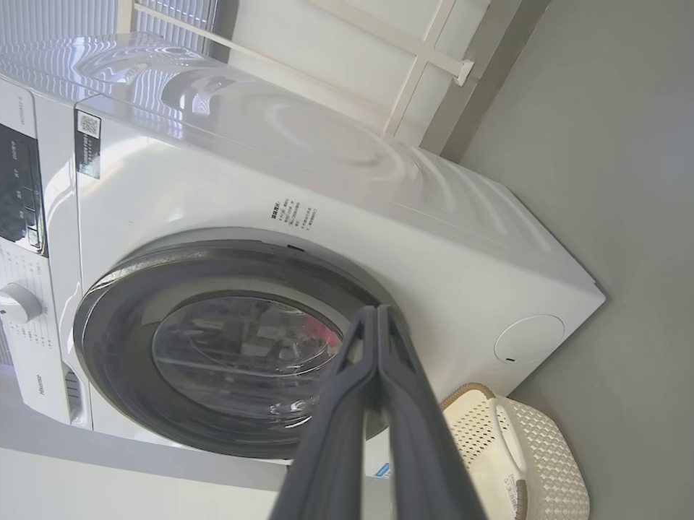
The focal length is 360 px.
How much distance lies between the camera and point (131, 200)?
1.231 feet

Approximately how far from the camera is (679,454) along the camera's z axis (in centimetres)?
35.1

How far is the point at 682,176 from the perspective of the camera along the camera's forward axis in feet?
1.41

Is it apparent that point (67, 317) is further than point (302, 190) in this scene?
Yes

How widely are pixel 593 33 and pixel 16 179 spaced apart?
0.97 m

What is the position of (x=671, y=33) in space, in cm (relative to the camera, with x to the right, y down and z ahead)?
(49.8, -34.9, 49.4)

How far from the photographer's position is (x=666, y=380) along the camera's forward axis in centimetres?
38.6

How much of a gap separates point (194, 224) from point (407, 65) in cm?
87.7

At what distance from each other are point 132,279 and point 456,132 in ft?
3.07

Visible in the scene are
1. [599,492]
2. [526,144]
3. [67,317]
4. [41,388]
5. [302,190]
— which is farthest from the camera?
[526,144]

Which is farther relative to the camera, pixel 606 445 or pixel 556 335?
pixel 556 335

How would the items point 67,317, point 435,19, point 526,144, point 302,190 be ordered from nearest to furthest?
point 302,190 → point 67,317 → point 526,144 → point 435,19

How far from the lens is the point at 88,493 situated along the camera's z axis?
137.1cm

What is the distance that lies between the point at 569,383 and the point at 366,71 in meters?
0.93

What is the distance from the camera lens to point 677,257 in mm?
410

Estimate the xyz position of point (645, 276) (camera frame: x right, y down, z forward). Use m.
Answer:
(0.397, 0.023, 0.445)

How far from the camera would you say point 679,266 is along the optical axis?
404 mm

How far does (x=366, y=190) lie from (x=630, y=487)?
18.48 inches

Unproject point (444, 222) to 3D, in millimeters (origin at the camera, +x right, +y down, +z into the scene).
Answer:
(120, -46, 429)

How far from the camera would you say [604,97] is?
59.9 centimetres

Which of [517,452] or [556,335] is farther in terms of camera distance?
[556,335]

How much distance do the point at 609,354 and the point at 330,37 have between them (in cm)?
98.8

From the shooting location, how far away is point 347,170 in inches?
17.26
